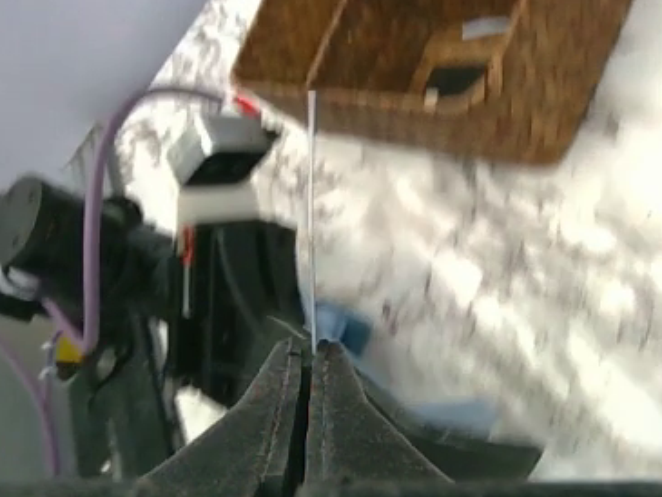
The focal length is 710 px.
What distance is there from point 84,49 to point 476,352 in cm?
67.5

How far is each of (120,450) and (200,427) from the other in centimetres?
11.3

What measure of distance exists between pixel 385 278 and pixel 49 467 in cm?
44.8

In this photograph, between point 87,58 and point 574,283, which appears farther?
point 87,58

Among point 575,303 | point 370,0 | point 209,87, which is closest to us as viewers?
point 575,303

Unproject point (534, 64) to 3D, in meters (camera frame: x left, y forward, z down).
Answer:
(-0.102, 0.355, -0.092)

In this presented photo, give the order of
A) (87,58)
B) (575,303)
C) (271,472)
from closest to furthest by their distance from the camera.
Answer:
(271,472), (575,303), (87,58)

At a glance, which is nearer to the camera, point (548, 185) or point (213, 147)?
point (213, 147)

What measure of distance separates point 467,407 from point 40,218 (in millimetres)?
255

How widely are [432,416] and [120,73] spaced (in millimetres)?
672

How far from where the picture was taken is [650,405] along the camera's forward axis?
1.037 ft

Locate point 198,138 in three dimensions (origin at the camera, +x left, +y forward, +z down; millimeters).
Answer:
(68, 370, -56)

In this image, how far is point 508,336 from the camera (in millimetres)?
382

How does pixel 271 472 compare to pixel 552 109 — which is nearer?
pixel 271 472

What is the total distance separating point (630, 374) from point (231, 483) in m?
0.295

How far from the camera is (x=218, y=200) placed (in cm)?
39.3

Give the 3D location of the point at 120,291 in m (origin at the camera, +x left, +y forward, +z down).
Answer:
(0.128, 0.436, 0.026)

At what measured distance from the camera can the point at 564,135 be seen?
15.12 inches

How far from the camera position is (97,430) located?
0.664 meters

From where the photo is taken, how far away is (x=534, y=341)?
0.370 metres

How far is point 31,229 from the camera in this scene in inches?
15.34

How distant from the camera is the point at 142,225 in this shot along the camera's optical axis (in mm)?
483

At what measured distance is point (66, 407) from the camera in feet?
2.385
